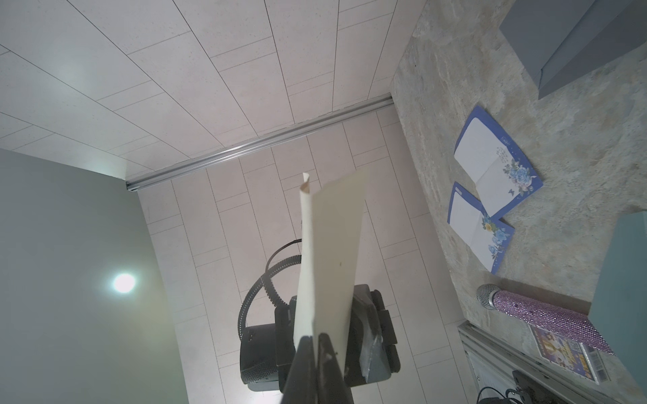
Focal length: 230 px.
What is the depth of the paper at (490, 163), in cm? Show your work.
True size ≈ 16.7 cm
Opposite edges: (463, 128), (520, 202)
Size in the image = √((520 − 463)² + (202 − 128)²) = 93 px
Distance = focal length × true size / size in the image = 230 × 16.7 / 93 = 41.3 cm
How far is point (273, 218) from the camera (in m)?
0.771
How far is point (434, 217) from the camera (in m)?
0.680
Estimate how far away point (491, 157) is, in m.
0.417
